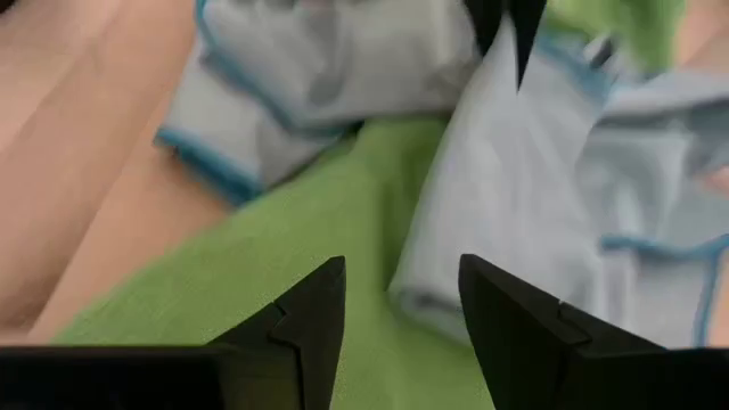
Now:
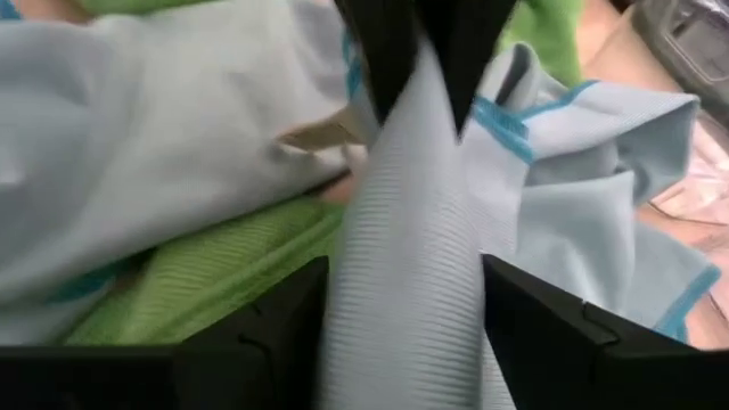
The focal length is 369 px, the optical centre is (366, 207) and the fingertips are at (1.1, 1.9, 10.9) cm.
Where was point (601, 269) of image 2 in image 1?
[644, 200]
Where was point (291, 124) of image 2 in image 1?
[438, 58]
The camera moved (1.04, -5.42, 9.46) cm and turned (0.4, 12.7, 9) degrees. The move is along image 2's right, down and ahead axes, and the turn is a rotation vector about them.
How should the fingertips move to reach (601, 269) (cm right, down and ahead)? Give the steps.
Match in image 1: (644, 200)
Lens distortion: small
Without the rotation = (644, 200) rotated by (-0.4, -12.7, -9) degrees = (529, 171)
Shift in y = 171 - 269 = -98 px
Pixels from centre = 171 - 207 = -36 px
Depth = (focal length * move down - pixels from centre * move ahead) / shift = (369 * (-5.42) - (-36) * 9.46) / (-98) = (-1999.98 - (-340.56)) / (-98) = -1659.42 / (-98) = 16.9 cm
Right of the camera = (x - centre x) * depth / focal length = (601 - 366) * 16.9 / 369 = 10.8 cm
Down from the camera = (y - centre y) * depth / focal length = (269 - 207) * 16.9 / 369 = 2.8 cm
From the fingertips = (right, down, depth) - fingertips = (10.8, 2.8, 16.9) - (1.1, 1.9, 10.9) = (9.7, 0.9, 6.0) cm
If I closed now, would that point be between the fingertips? no
